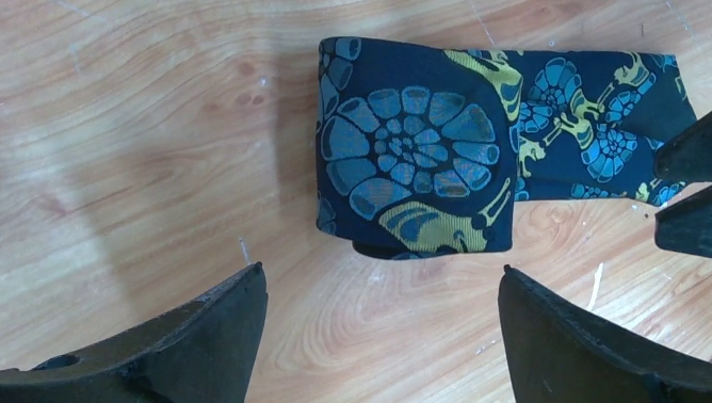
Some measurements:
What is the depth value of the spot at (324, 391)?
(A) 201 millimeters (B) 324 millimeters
A
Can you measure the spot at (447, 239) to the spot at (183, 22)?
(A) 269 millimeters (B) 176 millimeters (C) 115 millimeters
C
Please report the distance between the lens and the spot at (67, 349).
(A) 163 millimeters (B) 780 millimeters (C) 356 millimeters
A
